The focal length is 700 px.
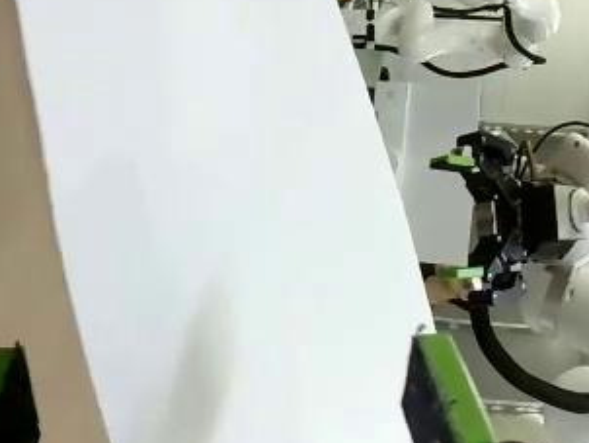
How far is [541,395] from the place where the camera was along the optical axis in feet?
2.211

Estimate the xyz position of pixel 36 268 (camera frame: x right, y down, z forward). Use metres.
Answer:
(-0.169, 0.033, 0.441)

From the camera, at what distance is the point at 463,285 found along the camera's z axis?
0.578 m

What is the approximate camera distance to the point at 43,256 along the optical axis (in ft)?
1.476

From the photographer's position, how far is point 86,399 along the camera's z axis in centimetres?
54.0

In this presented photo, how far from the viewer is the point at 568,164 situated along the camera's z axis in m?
0.637

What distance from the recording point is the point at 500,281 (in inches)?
24.57

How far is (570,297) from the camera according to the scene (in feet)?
2.335

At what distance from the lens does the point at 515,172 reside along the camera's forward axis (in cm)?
62.5

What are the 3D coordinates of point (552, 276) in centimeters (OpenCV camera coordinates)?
(27.9, 6.2, 72.5)

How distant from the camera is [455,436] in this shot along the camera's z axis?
0.379 ft
